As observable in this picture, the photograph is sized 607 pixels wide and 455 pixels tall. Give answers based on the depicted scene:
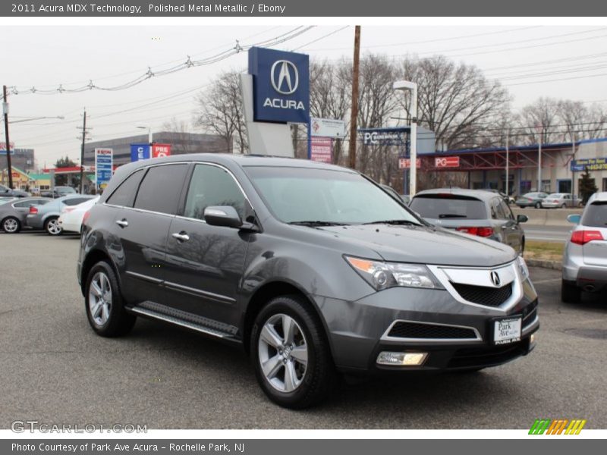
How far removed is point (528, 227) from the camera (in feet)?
94.4

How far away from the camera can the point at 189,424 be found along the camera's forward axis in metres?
4.01

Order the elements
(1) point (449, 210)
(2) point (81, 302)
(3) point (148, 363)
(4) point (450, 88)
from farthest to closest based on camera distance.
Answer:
(4) point (450, 88) → (1) point (449, 210) → (2) point (81, 302) → (3) point (148, 363)

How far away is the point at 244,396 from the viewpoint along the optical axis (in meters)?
4.57

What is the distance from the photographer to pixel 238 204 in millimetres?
5062

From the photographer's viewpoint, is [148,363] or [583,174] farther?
[583,174]

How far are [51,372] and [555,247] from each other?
45.5 ft

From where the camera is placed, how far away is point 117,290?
6.14 metres

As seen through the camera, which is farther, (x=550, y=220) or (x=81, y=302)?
(x=550, y=220)

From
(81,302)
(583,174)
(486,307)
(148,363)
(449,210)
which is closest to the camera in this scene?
(486,307)

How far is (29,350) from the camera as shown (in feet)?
19.3

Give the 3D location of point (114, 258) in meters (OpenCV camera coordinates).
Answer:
(-1.88, 0.31, 6.21)

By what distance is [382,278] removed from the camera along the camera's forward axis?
396cm

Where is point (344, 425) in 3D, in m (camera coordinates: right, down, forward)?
(0.27, 1.28, 4.02)

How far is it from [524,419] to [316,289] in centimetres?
165

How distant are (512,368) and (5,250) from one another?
48.0ft

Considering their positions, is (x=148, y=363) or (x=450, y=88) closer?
(x=148, y=363)

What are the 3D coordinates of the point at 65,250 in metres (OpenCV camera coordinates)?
(-6.34, 0.62, 16.64)

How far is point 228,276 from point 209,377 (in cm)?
91

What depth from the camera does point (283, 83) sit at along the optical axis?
50.3 feet

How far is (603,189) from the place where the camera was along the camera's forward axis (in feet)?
199

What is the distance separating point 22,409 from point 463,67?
244 ft

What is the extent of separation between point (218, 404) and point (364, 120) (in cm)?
6906
